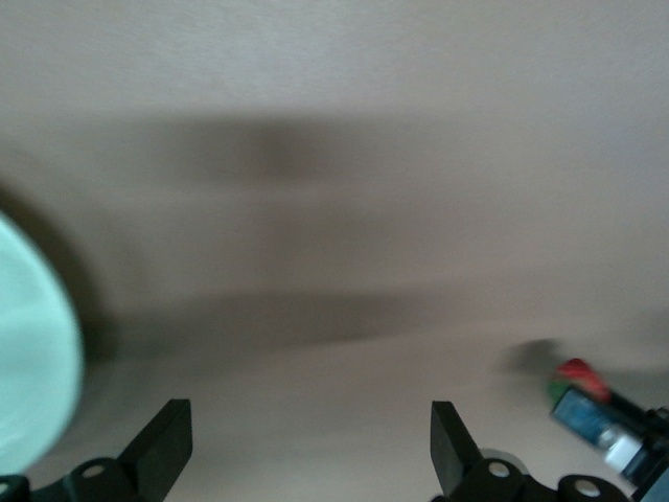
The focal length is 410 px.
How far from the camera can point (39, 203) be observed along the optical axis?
7.54 inches

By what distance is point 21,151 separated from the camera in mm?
182

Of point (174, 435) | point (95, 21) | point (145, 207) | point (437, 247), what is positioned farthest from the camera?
point (437, 247)

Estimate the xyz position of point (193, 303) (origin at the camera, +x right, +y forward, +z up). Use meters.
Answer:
(-0.079, 0.223, -0.027)

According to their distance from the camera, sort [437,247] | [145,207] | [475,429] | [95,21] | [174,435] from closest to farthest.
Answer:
1. [174,435]
2. [95,21]
3. [145,207]
4. [437,247]
5. [475,429]

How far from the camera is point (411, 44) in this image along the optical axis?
19.2cm

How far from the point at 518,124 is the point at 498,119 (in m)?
0.01

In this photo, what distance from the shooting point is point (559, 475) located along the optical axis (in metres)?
0.33

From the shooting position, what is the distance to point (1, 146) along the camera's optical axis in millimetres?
181

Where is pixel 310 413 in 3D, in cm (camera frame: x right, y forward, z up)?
(-1.8, 26.5, -10.3)

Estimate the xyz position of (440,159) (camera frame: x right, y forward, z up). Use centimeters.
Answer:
(5.5, 21.5, 5.1)

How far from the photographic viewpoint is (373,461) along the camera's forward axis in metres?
0.29

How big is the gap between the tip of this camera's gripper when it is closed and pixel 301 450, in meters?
0.13

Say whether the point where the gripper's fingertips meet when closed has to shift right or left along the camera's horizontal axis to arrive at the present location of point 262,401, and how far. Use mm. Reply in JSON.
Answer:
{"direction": "left", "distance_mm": 37}

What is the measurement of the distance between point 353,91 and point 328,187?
0.05m

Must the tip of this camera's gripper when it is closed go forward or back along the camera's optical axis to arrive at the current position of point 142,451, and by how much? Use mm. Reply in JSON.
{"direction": "back", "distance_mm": 50}

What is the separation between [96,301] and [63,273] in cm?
2.1

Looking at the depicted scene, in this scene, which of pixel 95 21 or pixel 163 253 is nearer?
pixel 95 21

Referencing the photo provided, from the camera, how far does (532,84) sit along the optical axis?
0.21m

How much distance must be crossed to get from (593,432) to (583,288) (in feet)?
0.29

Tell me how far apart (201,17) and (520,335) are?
0.842 feet

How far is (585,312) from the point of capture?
0.885 ft

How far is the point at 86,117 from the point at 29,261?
7.1 cm

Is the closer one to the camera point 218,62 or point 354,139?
point 218,62

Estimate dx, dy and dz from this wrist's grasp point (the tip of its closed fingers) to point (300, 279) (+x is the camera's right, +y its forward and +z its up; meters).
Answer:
(-0.011, 0.064, 0.049)

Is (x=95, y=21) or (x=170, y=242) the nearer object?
(x=95, y=21)

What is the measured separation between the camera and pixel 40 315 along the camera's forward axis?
0.20m
